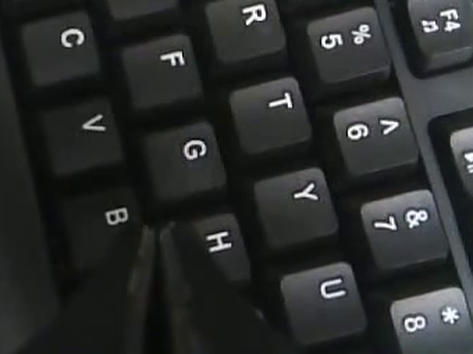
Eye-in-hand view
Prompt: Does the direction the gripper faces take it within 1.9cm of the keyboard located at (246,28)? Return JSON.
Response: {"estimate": false}

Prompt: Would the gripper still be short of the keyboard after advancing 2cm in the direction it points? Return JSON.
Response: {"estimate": true}

